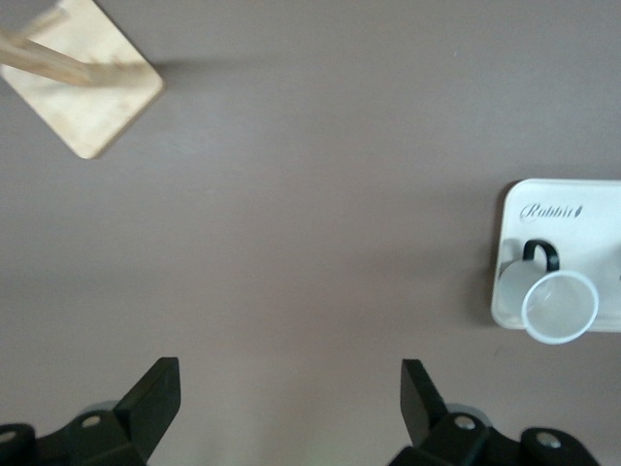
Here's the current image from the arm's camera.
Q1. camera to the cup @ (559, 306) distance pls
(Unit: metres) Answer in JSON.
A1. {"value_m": 0.542}

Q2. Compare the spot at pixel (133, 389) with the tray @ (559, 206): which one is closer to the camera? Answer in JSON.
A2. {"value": "spot at pixel (133, 389)"}

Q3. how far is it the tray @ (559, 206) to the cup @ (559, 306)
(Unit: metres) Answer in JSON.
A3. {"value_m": 0.145}

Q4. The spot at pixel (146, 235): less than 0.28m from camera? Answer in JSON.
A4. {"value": false}

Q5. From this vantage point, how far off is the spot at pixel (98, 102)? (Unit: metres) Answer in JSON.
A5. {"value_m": 0.508}

